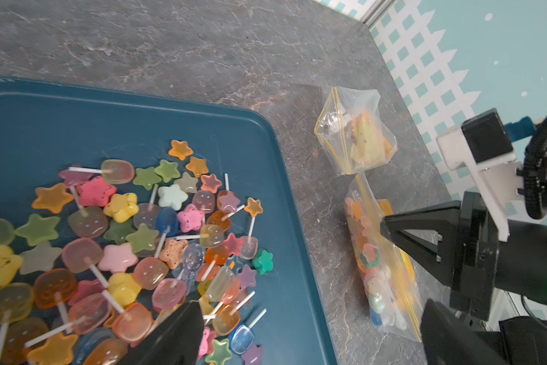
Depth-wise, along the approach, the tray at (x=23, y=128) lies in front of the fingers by 5 inches.
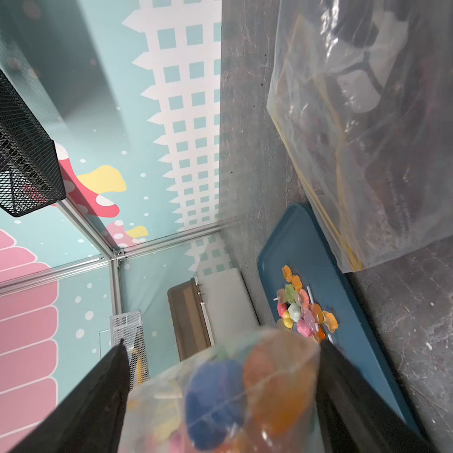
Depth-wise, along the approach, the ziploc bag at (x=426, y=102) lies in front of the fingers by 3 inches.
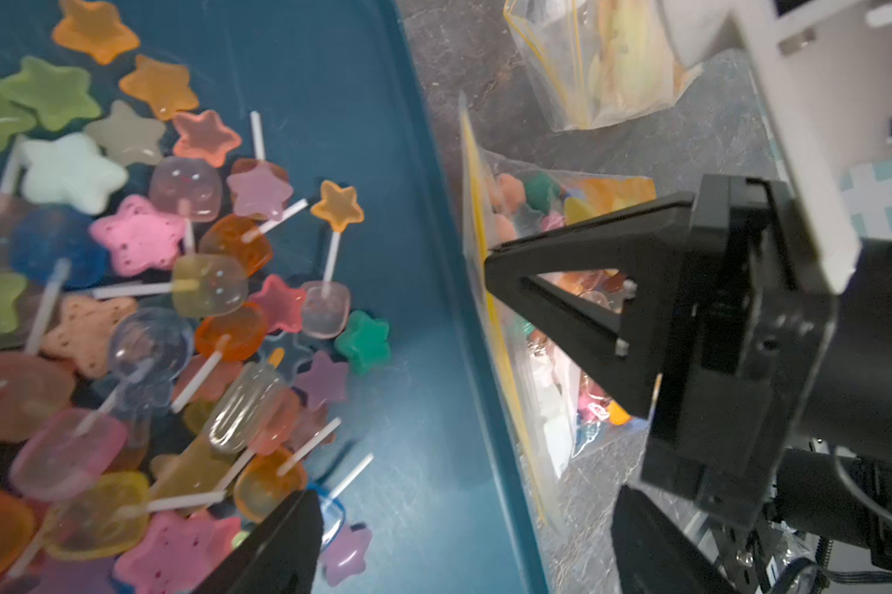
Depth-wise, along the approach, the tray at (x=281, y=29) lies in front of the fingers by 6 inches.
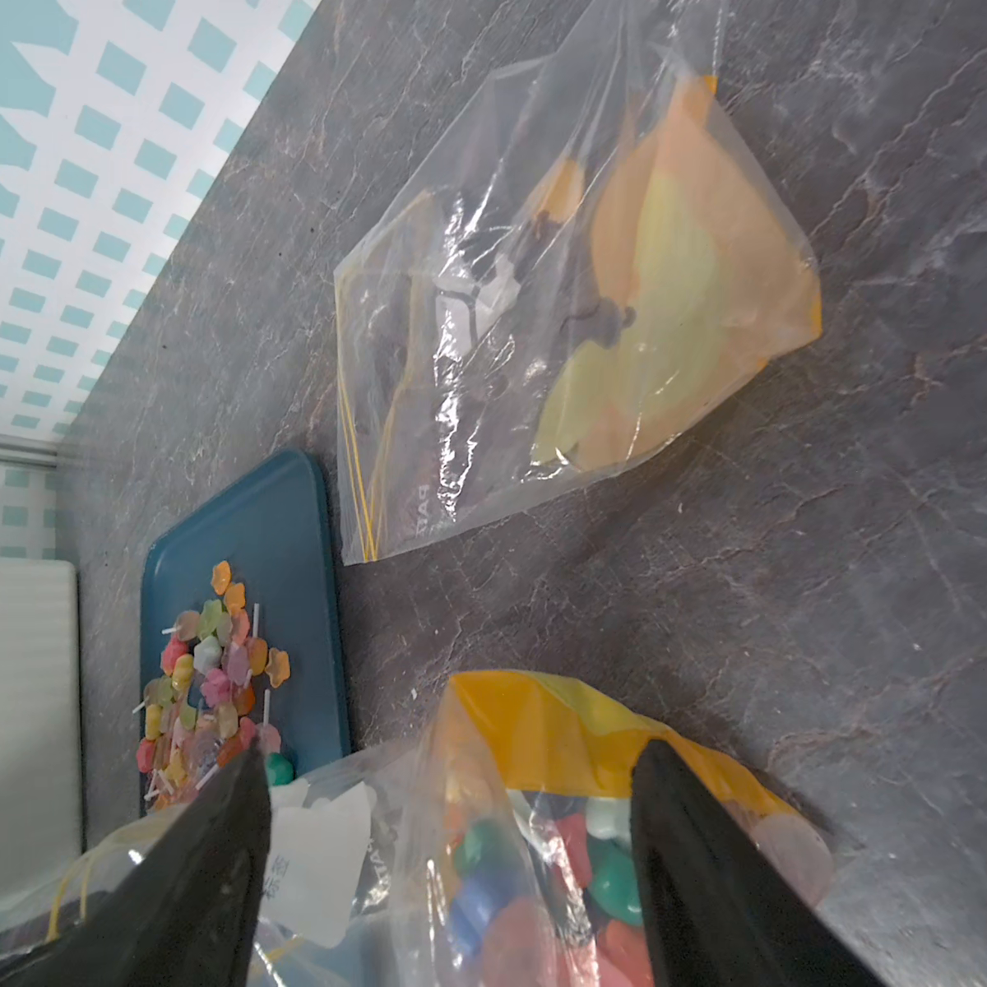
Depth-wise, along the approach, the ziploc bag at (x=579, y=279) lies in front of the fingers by 7 inches.
